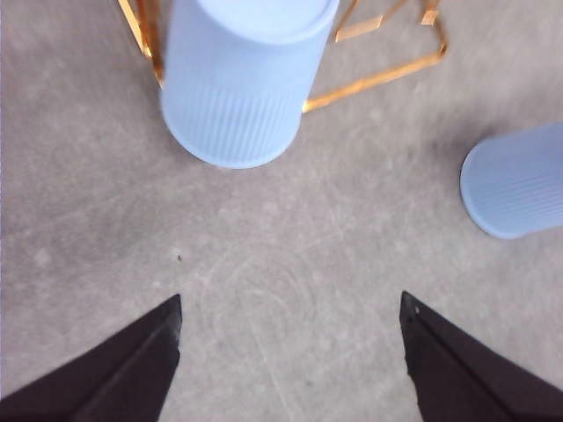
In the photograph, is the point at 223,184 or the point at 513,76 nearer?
the point at 223,184

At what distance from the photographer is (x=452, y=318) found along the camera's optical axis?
1.020 feet

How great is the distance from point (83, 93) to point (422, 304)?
9.92 inches

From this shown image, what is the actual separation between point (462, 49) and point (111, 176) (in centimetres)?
30.2

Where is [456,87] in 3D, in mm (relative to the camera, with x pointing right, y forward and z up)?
(139, 341, 104)

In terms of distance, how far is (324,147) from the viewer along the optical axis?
304mm

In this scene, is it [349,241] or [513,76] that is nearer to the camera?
[349,241]

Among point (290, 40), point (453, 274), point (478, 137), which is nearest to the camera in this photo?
point (290, 40)

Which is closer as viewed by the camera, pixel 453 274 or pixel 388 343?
pixel 388 343

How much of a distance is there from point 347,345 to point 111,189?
194 mm

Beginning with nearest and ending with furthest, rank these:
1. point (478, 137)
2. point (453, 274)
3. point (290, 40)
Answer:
1. point (290, 40)
2. point (453, 274)
3. point (478, 137)

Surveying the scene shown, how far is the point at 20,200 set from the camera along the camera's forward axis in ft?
0.812

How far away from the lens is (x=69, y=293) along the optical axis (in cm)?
24.7

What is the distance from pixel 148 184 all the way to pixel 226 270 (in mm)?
78

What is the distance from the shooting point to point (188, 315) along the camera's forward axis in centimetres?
26.3

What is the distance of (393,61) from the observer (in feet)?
1.077

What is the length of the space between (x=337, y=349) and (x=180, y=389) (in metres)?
0.108

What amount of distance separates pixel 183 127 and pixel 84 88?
0.316 feet

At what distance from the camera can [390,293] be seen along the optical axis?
0.301 metres

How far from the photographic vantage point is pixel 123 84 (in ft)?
0.893

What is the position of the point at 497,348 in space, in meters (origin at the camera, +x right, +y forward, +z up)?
(0.161, 0.317, -0.109)

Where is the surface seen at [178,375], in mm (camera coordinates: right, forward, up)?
(-73, 256, -105)

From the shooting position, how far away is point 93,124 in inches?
10.40
